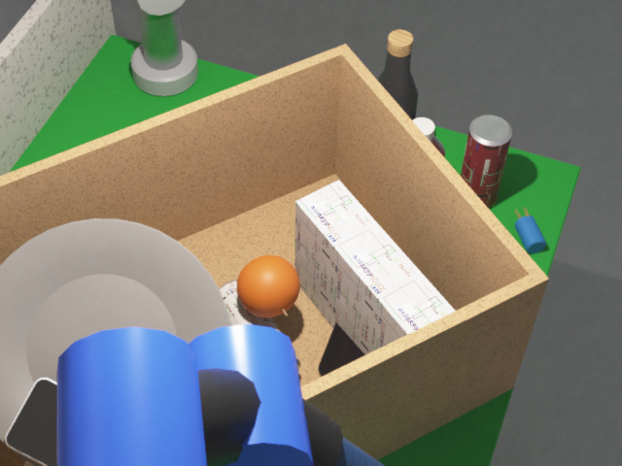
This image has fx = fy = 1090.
distance from the can at [486, 156] to the charger at [529, 233] is roughly 0.12 m
Seen from the camera, the spot at [290, 230] lies further off than the box at [360, 272] by about 0.23 m.
Of the spot at [277, 282] and the spot at [269, 56], the one in front from the camera's view is the spot at [277, 282].
The distance separating the spot at [479, 422] and the box at [360, 272] is roughly 0.23 m.
The depth of the can at [486, 156] is 1.35 m.
distance from the spot at [426, 183] to the spot at [269, 56] is roughly 1.45 m
Of the two, the charger at [529, 233] and the spot at [536, 42], the farther is the spot at [536, 42].
Between the spot at [592, 439] and the spot at [426, 183], the greater distance from the camera belongs to the spot at [592, 439].
